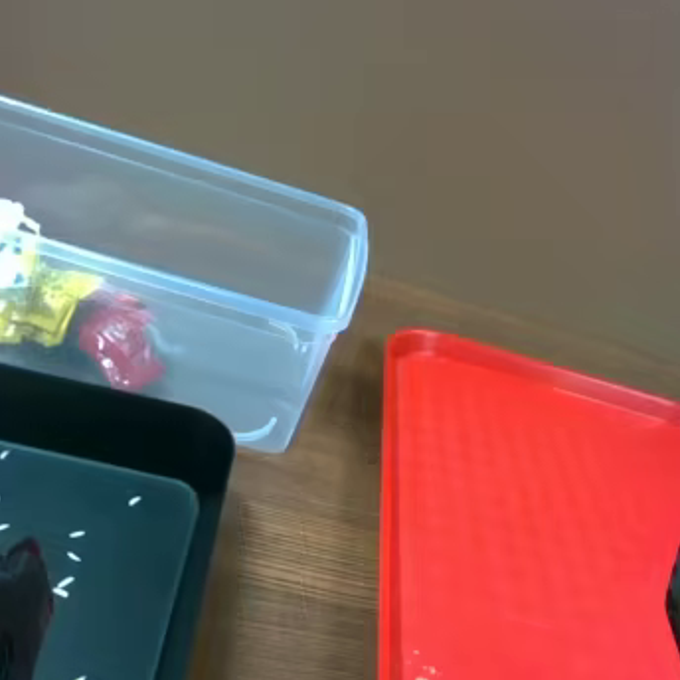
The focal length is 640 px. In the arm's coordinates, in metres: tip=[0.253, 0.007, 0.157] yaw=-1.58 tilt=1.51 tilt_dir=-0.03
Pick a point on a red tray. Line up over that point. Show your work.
Red tray: pixel (554, 471)
Spot straight below the gripper: below the picture
Offset right in the picture ≈ 0.186 m
Offset up in the picture ≈ 0.269 m
Picture right, in the arm's axes = (cos(yaw), sin(yaw)) = (cos(-1.58), sin(-1.58)) = (-0.009, -1.000)
Picture up, in the arm's axes = (-sin(yaw), cos(yaw)) = (1.000, -0.009)
Move = offset right × picture right + offset up × picture up = 0.186 × (-0.009, -1.000) + 0.269 × (1.000, -0.009) = (0.267, -0.188) m
Goal = tip + move = (0.253, 0.007) + (0.267, -0.188) = (0.520, -0.181) m
Distance to move = √(0.267² + (-0.188)²) = 0.327 m
Already lined up (within 0.02 m)? 0.327 ≥ 0.02, so no
